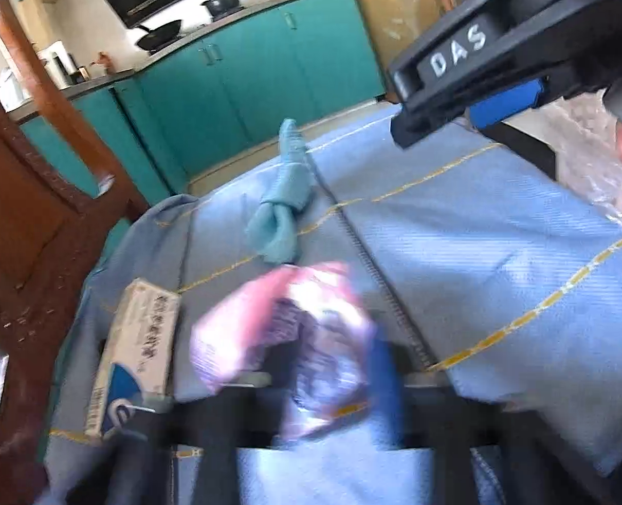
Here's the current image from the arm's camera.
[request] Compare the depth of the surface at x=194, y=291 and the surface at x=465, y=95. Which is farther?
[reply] surface at x=194, y=291
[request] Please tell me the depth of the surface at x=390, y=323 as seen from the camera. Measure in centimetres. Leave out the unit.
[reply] 17
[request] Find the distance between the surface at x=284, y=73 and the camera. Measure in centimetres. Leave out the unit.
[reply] 150
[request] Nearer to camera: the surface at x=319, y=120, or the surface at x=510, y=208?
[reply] surface at x=510, y=208
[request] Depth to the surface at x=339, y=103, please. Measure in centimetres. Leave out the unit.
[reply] 166
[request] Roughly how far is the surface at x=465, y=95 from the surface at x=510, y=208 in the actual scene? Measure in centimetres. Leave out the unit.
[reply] 14
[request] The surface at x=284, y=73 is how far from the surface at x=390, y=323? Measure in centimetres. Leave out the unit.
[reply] 167
